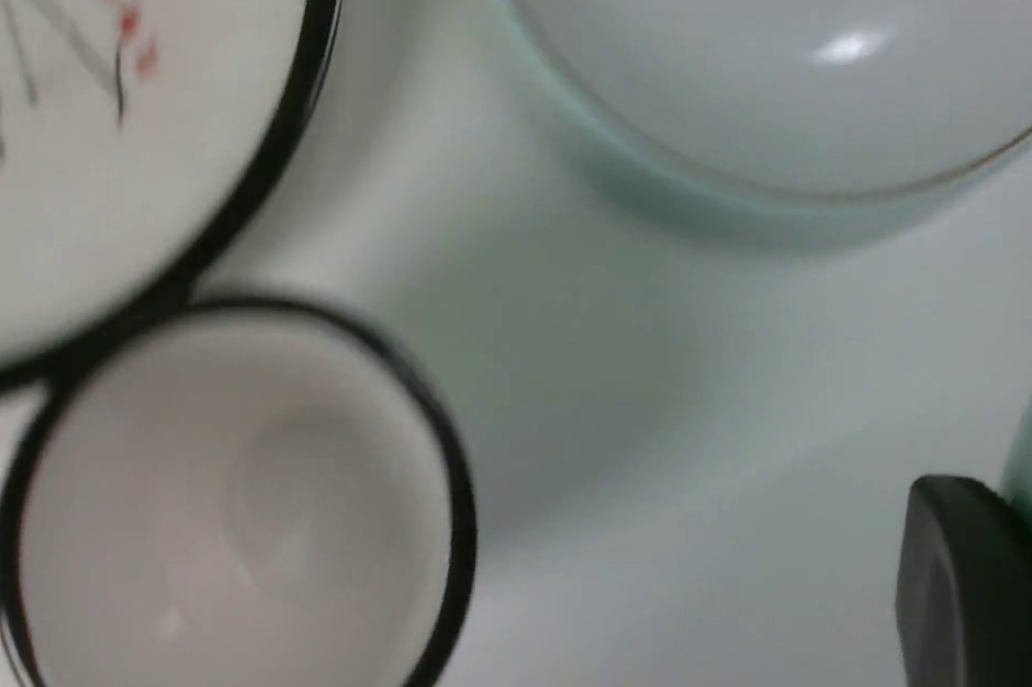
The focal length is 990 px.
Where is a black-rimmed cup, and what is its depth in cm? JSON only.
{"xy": [233, 551], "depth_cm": 21.9}
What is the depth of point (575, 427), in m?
0.24
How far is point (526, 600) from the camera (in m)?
0.23
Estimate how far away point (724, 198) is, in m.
0.24
